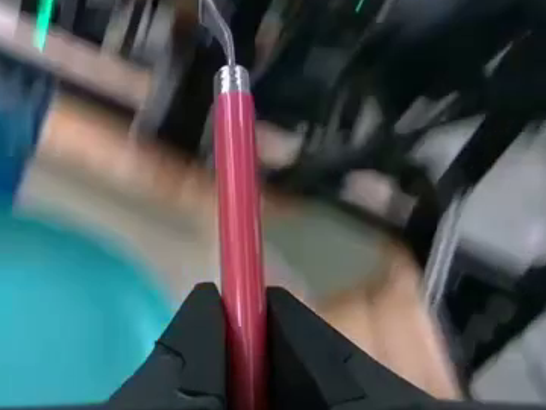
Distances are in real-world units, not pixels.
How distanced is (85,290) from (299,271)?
9.68 inches

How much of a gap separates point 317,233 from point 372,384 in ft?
1.88

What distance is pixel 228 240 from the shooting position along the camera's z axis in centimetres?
9.6

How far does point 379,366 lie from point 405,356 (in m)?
0.49

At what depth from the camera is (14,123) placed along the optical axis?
364 mm

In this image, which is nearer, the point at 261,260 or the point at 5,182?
the point at 261,260

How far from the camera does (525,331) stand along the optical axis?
30.91 inches

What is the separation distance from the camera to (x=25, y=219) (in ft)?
1.30

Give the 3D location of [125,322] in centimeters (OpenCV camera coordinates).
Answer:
(-11.9, 9.4, 37.9)

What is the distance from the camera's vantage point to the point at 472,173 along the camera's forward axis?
65.5cm

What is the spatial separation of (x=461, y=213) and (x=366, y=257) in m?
0.14

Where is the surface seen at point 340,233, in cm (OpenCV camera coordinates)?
(8.7, 3.8, 66.6)

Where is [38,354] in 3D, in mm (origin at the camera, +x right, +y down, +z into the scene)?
(-163, 104, 320)

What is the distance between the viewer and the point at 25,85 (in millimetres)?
389

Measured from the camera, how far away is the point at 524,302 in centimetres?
76.4

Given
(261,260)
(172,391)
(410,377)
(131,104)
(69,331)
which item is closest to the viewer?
(172,391)

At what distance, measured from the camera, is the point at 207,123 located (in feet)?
2.09

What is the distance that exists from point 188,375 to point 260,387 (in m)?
0.02

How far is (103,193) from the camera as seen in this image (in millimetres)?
509

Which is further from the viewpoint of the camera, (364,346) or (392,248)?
(392,248)

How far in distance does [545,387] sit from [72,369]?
2.39 meters

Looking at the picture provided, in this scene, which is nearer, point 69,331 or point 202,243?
point 69,331

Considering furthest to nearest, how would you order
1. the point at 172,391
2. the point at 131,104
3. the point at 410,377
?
the point at 131,104, the point at 410,377, the point at 172,391
